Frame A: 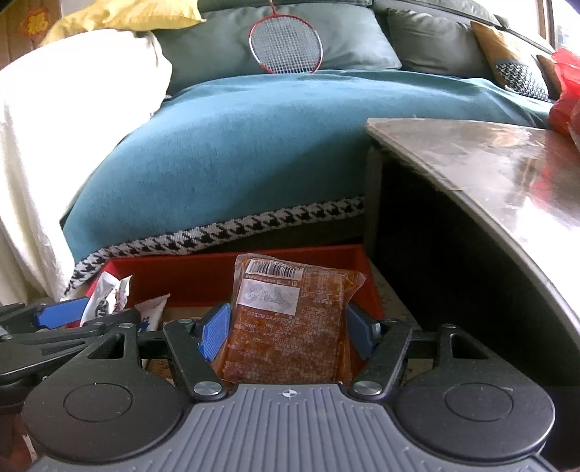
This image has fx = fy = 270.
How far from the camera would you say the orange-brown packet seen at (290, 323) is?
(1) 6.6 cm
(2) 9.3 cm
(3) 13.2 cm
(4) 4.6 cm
(3) 13.2 cm
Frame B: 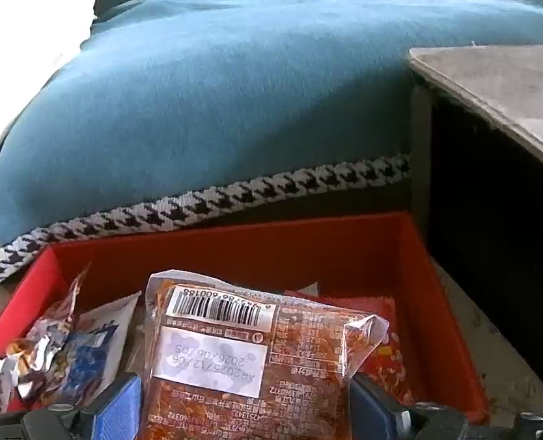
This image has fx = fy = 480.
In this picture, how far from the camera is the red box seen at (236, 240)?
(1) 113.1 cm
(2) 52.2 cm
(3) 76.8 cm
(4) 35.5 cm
(4) 35.5 cm
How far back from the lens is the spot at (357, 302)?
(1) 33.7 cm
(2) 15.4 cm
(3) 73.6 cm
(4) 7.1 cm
(1) 33.7 cm
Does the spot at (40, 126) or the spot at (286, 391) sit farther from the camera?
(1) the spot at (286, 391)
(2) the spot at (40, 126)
(2) the spot at (40, 126)
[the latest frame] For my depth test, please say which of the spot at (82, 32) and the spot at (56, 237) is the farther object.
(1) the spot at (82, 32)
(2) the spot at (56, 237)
(1) the spot at (82, 32)
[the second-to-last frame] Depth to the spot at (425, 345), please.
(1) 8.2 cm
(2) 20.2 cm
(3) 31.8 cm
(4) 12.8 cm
(1) 8.2 cm
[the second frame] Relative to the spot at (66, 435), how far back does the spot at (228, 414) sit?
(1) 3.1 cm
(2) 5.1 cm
(2) 5.1 cm
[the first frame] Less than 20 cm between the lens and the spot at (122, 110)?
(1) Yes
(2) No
(2) No
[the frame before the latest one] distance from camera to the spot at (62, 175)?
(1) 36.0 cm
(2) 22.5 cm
(2) 22.5 cm
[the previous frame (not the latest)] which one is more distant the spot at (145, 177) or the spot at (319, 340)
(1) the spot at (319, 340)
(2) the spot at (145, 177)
(2) the spot at (145, 177)
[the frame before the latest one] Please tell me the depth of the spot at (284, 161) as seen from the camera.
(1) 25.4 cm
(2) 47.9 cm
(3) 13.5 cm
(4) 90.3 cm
(1) 25.4 cm
